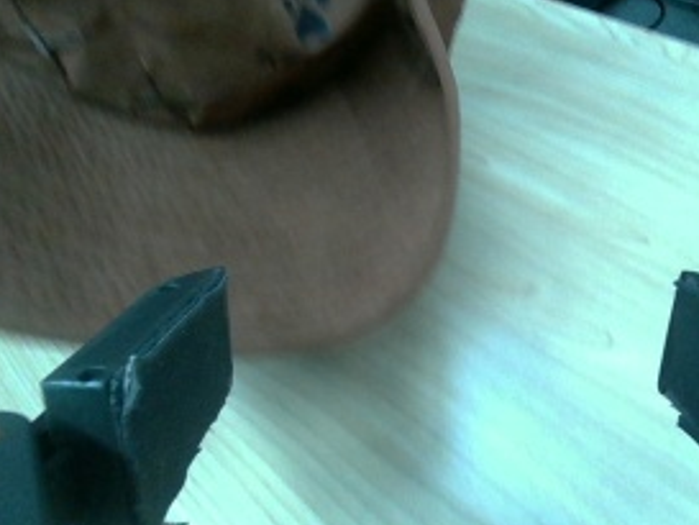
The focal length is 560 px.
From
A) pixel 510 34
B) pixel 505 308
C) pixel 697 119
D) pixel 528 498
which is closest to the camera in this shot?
pixel 528 498

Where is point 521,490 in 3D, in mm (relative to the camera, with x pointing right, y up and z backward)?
(63, -84, -198)

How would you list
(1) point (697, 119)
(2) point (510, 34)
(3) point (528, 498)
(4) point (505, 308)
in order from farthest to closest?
1. (2) point (510, 34)
2. (1) point (697, 119)
3. (4) point (505, 308)
4. (3) point (528, 498)

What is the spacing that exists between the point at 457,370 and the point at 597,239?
10.3 centimetres

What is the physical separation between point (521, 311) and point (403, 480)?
93mm

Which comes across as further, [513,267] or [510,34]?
[510,34]

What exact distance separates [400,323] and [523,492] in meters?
0.089

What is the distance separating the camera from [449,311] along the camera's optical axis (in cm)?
25.5

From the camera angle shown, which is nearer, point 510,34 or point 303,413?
point 303,413

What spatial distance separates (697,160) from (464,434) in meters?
0.212

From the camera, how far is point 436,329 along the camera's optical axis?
24.9cm

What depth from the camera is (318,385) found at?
0.238 meters

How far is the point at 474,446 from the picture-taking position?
0.212 metres

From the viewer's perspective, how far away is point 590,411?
0.214m

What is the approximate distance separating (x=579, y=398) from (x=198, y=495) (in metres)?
0.154

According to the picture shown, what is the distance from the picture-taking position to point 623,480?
0.195m

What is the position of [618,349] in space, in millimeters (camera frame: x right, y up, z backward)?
(115, -37, -230)

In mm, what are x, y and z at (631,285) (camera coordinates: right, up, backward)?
(131, -11, -250)

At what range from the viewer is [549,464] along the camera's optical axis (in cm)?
20.3

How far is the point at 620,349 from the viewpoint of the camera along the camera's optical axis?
22.9 cm

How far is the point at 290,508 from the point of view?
0.206 m

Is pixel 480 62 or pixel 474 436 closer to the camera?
pixel 474 436

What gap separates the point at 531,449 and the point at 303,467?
0.088m
